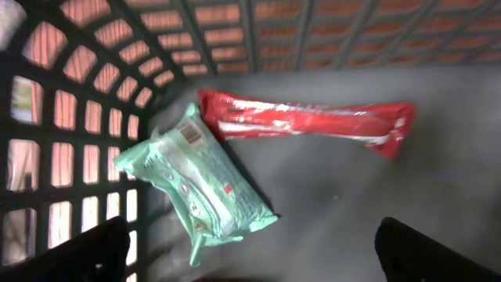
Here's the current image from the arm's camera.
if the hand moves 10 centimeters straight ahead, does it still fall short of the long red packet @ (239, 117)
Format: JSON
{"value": true}

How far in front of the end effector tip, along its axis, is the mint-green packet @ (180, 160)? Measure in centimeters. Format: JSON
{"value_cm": 10.4}

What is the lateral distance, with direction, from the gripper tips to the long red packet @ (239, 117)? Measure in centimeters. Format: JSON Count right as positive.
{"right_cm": -1.1}

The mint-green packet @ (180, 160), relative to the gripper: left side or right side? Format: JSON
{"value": "left"}

